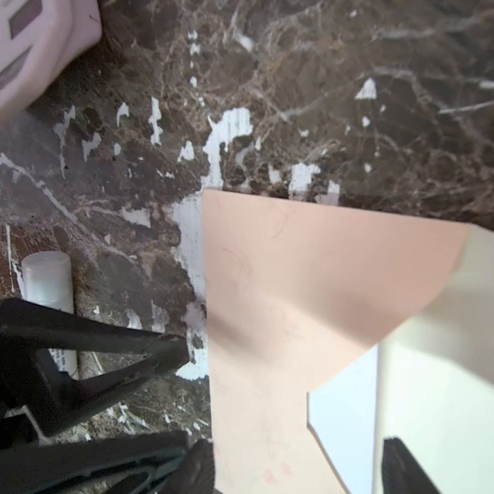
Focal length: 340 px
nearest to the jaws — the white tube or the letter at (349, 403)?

letter

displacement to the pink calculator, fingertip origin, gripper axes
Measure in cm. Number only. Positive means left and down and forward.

13.5, -10.0, 12.8

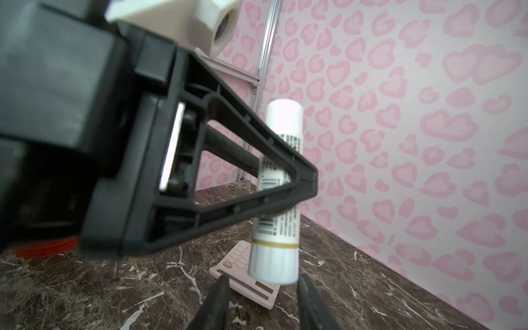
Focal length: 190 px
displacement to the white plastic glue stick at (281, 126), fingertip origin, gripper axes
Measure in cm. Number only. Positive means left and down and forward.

-1.2, -5.9, 3.9

